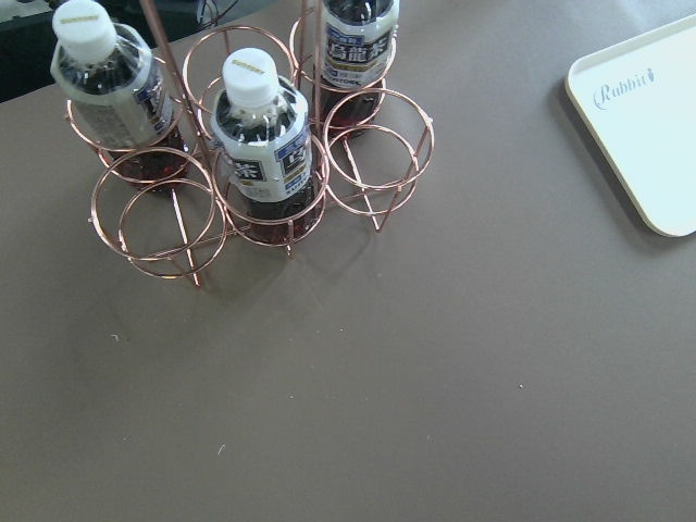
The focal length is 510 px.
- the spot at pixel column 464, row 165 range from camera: 56.2cm
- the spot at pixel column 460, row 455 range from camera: 48.1cm
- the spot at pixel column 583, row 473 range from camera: 48.5cm
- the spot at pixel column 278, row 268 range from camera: 51.4cm
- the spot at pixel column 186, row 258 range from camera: 51.0cm
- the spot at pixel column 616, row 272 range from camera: 53.9cm
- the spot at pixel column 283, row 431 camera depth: 47.5cm
